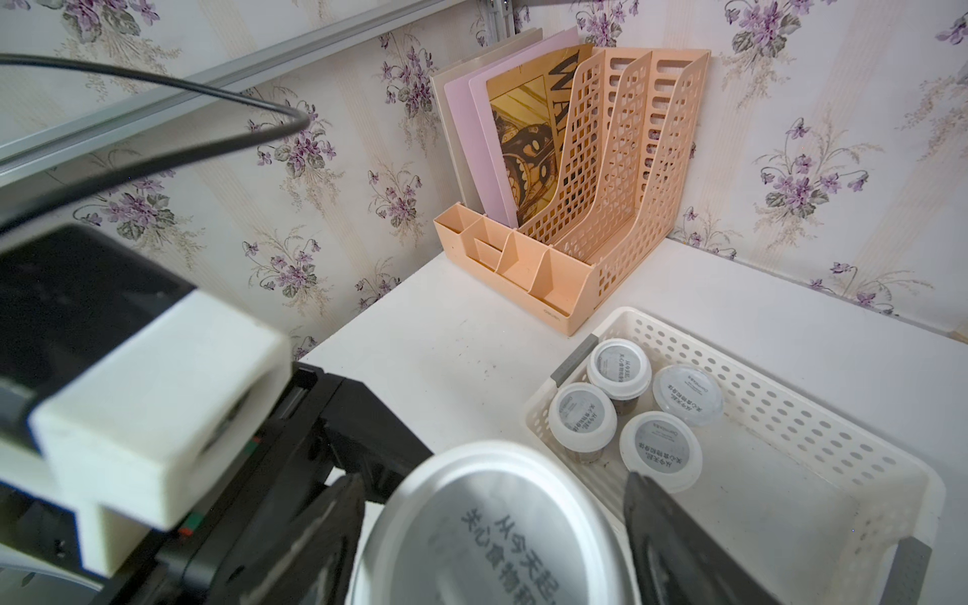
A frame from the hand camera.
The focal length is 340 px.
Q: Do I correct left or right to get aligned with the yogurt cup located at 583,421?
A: Right
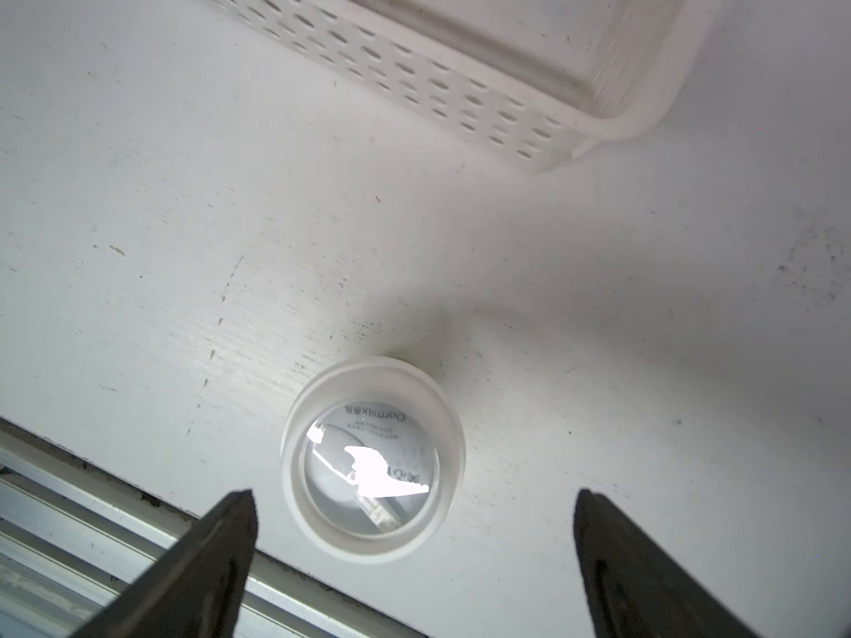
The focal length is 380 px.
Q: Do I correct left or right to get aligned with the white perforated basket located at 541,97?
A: Right
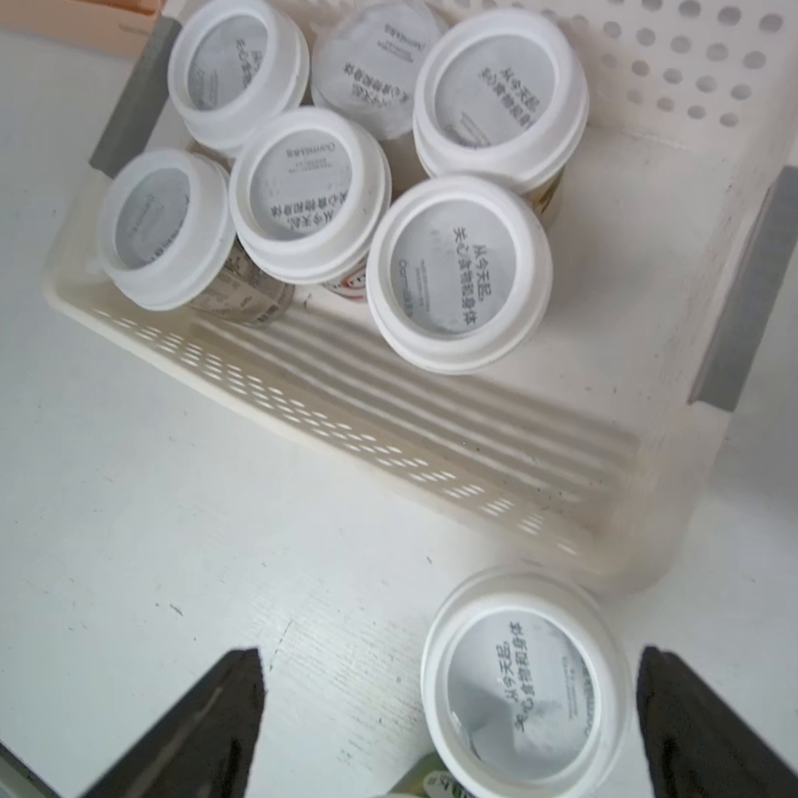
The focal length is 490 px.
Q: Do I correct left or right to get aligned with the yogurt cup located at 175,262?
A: Left
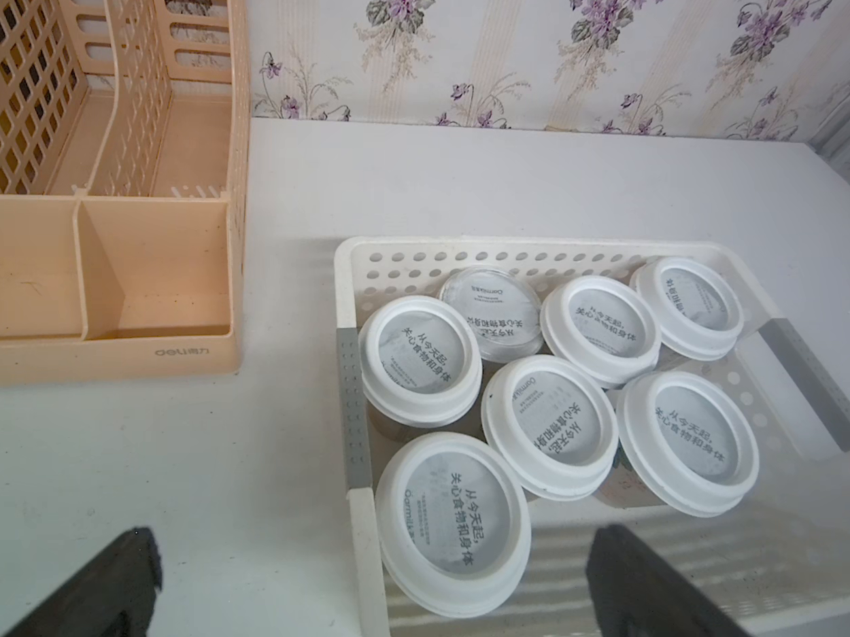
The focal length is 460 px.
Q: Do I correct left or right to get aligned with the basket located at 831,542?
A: Right
